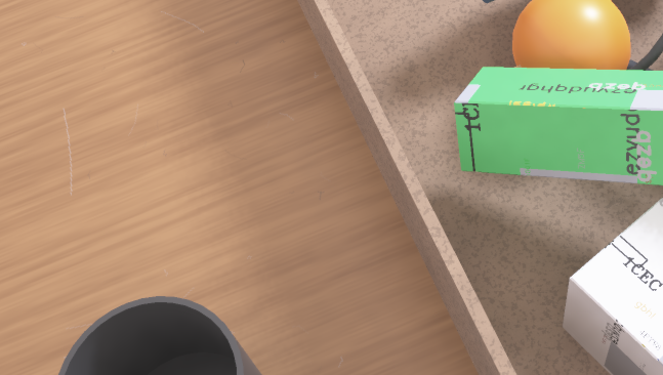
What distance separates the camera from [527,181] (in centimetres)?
52.2

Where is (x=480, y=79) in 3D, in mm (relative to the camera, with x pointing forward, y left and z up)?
(476, -75, 55)

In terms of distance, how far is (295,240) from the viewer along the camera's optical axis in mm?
531

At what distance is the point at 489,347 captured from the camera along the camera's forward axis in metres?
0.407

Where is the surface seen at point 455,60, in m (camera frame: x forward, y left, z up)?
(0.568, -0.075, 0.076)

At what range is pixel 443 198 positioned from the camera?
0.525 meters

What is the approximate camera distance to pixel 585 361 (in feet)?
1.540

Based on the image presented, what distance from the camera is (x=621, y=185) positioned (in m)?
0.511

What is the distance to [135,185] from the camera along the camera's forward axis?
56.5 cm

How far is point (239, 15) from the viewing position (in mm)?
615

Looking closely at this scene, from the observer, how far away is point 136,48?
61.5 centimetres

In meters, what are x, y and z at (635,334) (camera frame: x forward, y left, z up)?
(0.406, -0.131, -0.063)

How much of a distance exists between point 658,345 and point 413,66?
237mm

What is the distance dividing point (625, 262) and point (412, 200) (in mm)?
101
